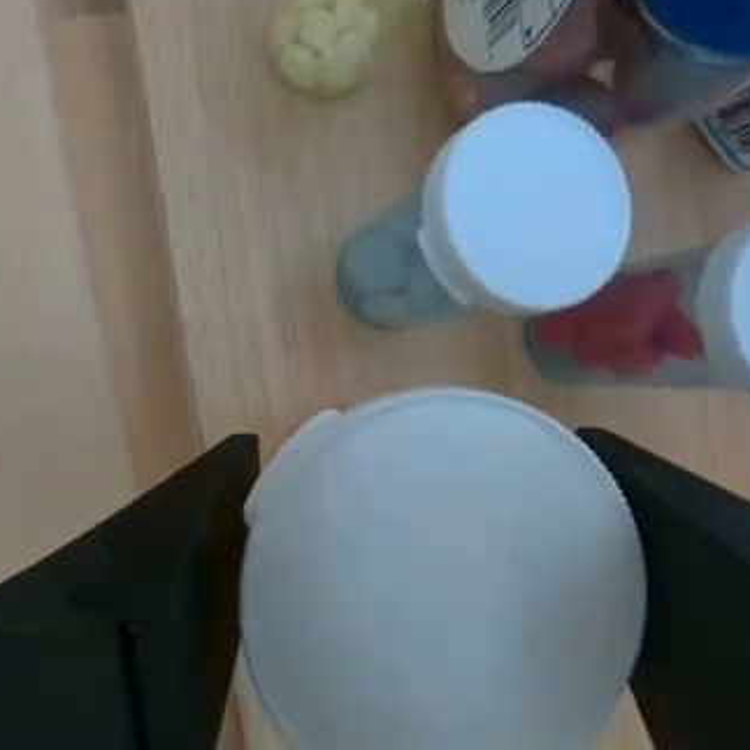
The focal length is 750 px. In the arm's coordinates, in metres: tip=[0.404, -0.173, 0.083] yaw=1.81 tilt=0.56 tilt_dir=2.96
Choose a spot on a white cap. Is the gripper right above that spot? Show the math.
White cap: at (442, 602)
Going straight down, the gripper lands at: (420, 462)
Gap right in the image ≈ -0.008 m (measured parallel to the ground, though from here the point appears right of the landing spot)
Gap up in the image ≈ -0.015 m
Image right, in the arm's axes = (cos(yaw), sin(yaw)) = (cos(1.81), sin(1.81)) = (-0.237, 0.972)
Image up, in the arm's axes = (-sin(yaw), cos(yaw)) = (-0.972, -0.237)
Move = gap right × image right + gap up × image up = -0.008 × (-0.237, 0.972) + (-0.015) × (-0.972, -0.237) = (0.016, -0.004) m
Goal = tip + move = (0.404, -0.173) + (0.016, -0.004) = (0.420, -0.177) m
Length of the move = √(0.016² + (-0.004)²) = 0.016 m
Lined up (within 0.02 m)? 0.016 < 0.02, so yes
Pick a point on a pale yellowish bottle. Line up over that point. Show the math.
Pale yellowish bottle: at (340, 22)
Going straight down, the gripper lands at: (420, 462)
Gap right in the image ≈ -0.006 m
Gap up in the image ≈ 0.084 m
Image right, in the arm's axes = (cos(yaw), sin(yaw)) = (cos(1.81), sin(1.81)) = (-0.237, 0.972)
Image up, in the arm's axes = (-sin(yaw), cos(yaw)) = (-0.972, -0.237)
Move = gap right × image right + gap up × image up = -0.006 × (-0.237, 0.972) + 0.084 × (-0.972, -0.237) = (-0.080, -0.026) m
Goal = tip + move = (0.404, -0.173) + (-0.080, -0.026) = (0.324, -0.199) m
Length of the move = √((-0.080)² + (-0.026)²) = 0.084 m
Lined up to begin with (within 0.02 m)? 0.084 ≥ 0.02, so no
